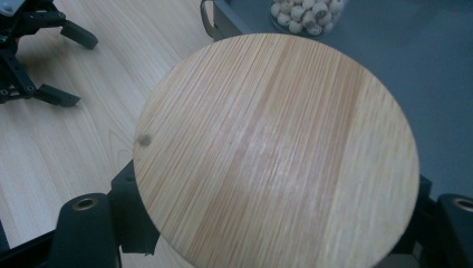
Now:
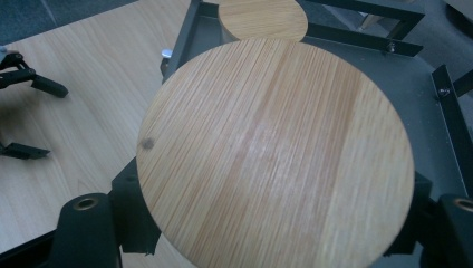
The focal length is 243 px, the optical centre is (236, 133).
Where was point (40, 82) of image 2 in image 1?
[70, 28]
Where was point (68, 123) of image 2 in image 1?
[98, 74]
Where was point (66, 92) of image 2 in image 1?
[95, 41]
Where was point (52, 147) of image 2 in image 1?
[82, 97]
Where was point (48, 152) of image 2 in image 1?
[79, 100]
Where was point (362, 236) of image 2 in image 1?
moved
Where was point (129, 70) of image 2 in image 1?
[160, 25]
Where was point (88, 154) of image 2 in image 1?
[119, 105]
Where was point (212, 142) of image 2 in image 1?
moved
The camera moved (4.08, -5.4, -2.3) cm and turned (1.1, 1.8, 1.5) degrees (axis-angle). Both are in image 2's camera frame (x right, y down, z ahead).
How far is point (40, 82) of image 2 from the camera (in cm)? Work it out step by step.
Same point in image 1: (70, 28)
Lens distortion: small
Without the rotation = (70, 28) rotated by (-1.1, -1.8, -1.5) degrees = (57, 36)
Disparity in y = 36 - 82 = -46 px
Pixels from centre = 36 - 133 = -97 px
Depth = (focal length * move down - pixels from centre * move ahead) / disparity = (243 * (-5.4) - (-97) * (-2.3)) / (-46) = (-1312.2 - 223.1) / (-46) = -1535.3 / (-46) = 33.4 cm
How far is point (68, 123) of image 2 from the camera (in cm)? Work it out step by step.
Same point in image 1: (98, 74)
Lens distortion: small
Without the rotation = (98, 74) rotated by (-1.1, -1.8, -1.5) degrees = (87, 82)
Disparity in y = 82 - 123 = -41 px
Pixels from centre = 82 - 133 = -51 px
Depth = (focal length * move down - pixels from centre * move ahead) / disparity = (243 * (-5.4) - (-51) * (-2.3)) / (-41) = (-1312.2 - 117.3) / (-41) = -1429.5 / (-41) = 34.9 cm
